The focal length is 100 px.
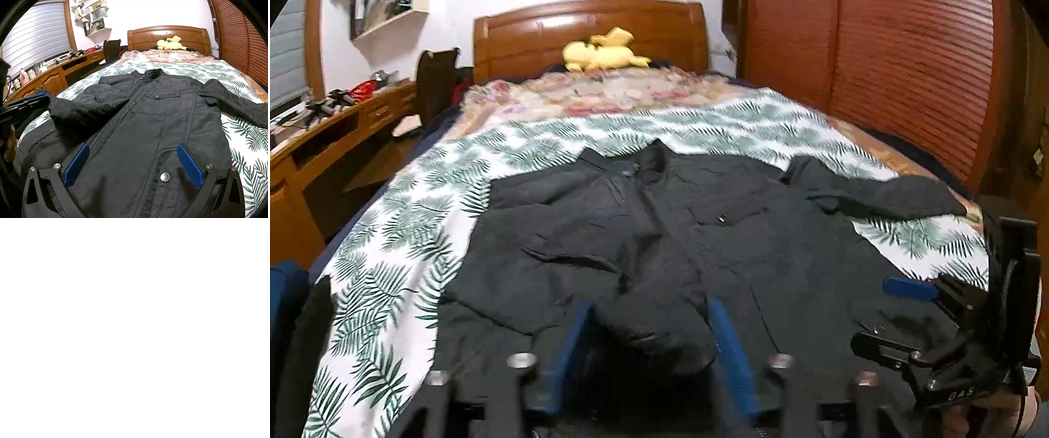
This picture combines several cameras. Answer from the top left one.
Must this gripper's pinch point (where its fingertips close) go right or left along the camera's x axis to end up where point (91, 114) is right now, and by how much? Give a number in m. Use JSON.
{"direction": "left", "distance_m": 0.084}

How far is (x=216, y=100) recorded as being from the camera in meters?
0.189

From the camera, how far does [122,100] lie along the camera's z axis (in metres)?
0.274

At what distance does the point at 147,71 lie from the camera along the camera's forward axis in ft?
1.278

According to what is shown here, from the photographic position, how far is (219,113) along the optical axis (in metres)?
0.172

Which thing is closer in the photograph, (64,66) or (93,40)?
(64,66)

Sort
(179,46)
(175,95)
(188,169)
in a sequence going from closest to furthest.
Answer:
(188,169) → (175,95) → (179,46)

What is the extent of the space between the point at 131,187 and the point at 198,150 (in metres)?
0.107

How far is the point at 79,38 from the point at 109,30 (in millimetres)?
612

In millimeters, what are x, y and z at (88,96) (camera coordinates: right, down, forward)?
(-158, -55, 340)

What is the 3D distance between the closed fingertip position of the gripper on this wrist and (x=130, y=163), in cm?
3.4

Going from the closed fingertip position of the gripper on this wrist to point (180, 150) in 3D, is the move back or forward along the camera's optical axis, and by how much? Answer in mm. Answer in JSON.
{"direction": "back", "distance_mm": 34}

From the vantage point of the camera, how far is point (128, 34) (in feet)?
4.694

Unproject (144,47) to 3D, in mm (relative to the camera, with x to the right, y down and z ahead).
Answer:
(186, -1070, 1479)

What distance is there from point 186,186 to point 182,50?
1454mm

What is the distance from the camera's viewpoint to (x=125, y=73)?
573 millimetres

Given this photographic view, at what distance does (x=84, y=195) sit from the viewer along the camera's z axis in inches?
3.65

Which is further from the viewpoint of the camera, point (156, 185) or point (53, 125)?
point (53, 125)

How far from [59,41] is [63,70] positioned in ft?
2.429

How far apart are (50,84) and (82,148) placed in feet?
4.265

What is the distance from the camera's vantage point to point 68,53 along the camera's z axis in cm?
136.9

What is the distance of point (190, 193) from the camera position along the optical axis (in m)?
0.078

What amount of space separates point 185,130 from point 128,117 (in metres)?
0.116

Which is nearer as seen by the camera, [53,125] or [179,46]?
[53,125]

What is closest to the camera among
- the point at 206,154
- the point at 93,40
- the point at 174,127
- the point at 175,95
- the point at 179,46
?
the point at 206,154

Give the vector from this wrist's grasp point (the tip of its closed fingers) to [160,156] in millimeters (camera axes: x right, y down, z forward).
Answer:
(36, 25, 4)

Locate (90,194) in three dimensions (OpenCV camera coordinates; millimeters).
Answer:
(-55, 106, 94)
